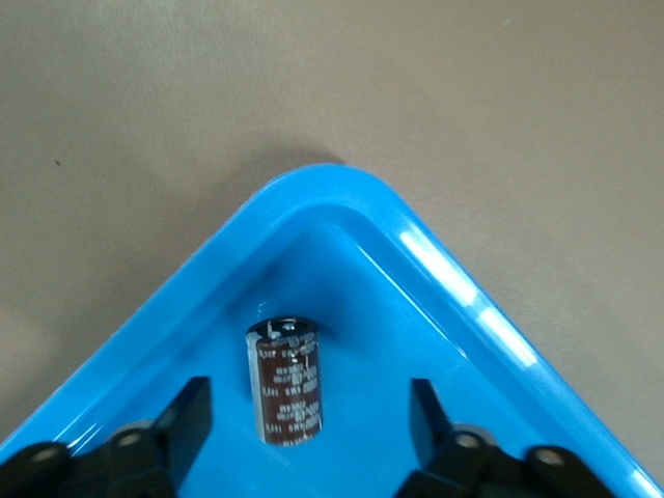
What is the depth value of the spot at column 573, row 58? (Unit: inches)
That's 6.6in.
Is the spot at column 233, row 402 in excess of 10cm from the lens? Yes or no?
Yes
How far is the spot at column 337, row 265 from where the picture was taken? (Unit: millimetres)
176mm from the camera.
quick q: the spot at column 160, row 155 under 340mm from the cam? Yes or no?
Yes
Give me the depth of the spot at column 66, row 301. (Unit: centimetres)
About 17.6cm.
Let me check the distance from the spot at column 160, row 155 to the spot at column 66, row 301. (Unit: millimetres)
About 78mm apart.
